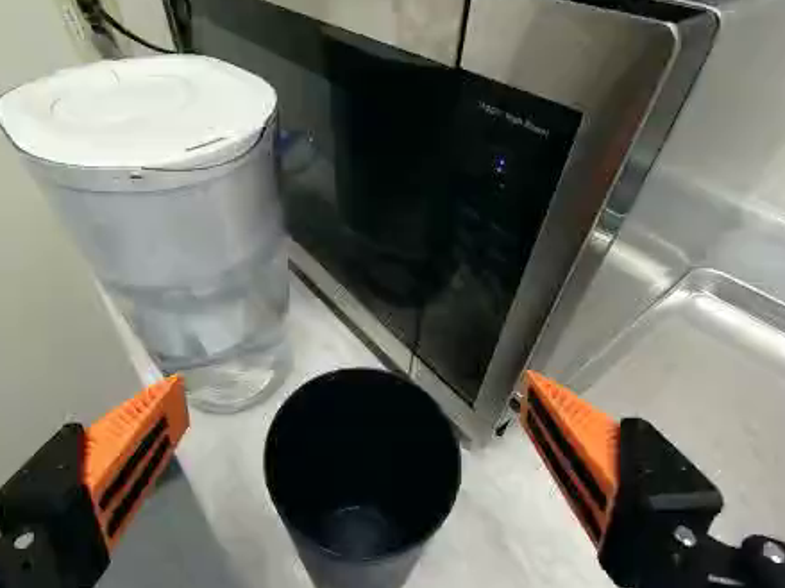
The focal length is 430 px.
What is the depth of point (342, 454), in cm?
26.9
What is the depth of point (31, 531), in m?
0.101
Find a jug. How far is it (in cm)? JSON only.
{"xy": [183, 236], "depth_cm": 23.2}
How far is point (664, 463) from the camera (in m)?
0.112
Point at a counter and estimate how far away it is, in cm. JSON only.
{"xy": [523, 581], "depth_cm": 29.0}
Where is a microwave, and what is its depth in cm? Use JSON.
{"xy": [478, 170], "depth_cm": 21.5}
